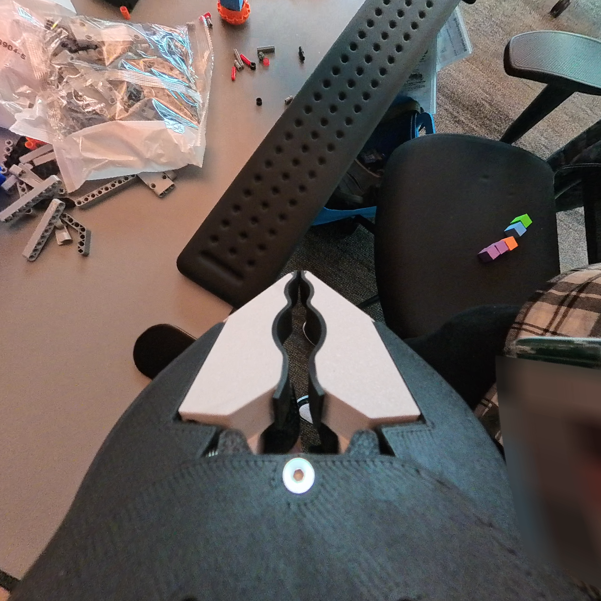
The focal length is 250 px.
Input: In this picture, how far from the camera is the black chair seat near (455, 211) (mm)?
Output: about 588 millimetres
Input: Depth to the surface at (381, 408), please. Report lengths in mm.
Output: about 65 millimetres
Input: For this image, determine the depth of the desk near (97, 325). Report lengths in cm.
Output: about 27.5 centimetres
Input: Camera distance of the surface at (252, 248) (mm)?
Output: about 282 millimetres
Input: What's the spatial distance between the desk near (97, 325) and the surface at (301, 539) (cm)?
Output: about 32.1 centimetres
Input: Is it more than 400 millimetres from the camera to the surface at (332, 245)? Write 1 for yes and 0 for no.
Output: 1
